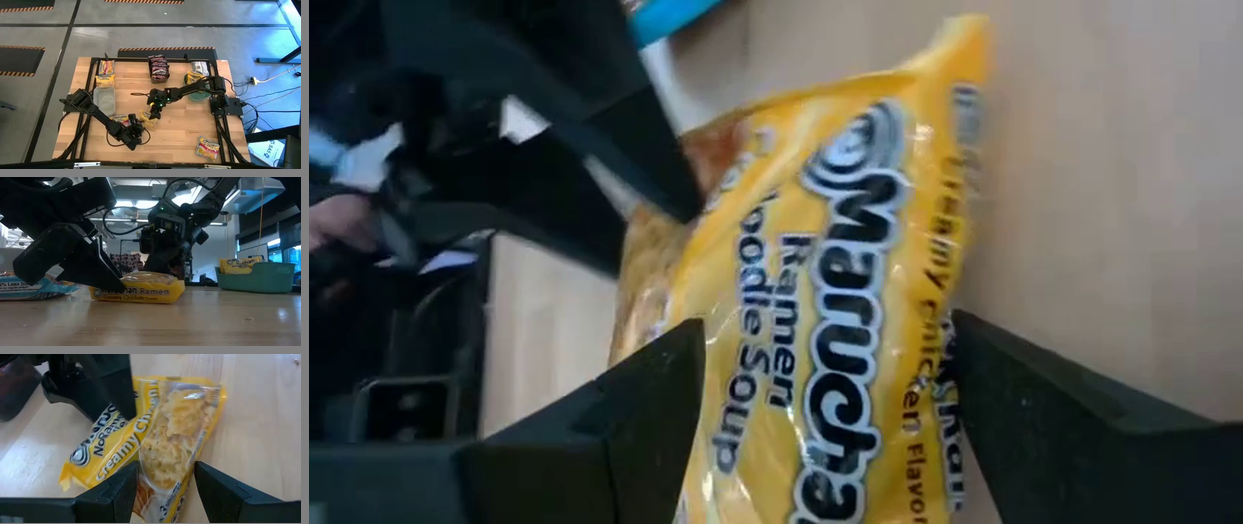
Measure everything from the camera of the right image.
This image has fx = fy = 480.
Relative to where the jaws point in the wrist view, the yellow packet at 820,277 is 2 centimetres up.
